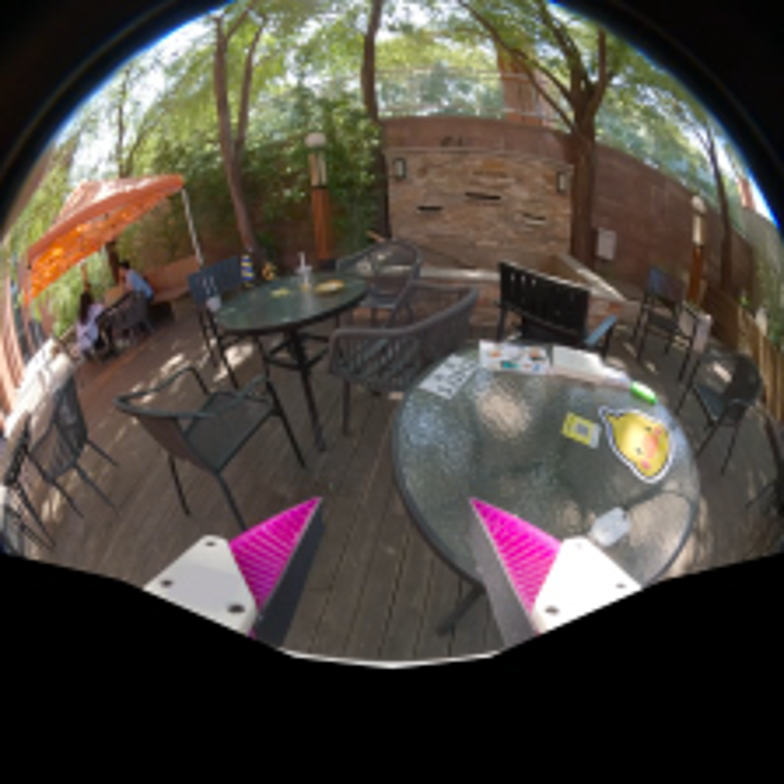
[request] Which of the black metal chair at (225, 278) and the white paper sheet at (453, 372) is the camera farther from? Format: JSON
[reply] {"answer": "black metal chair"}
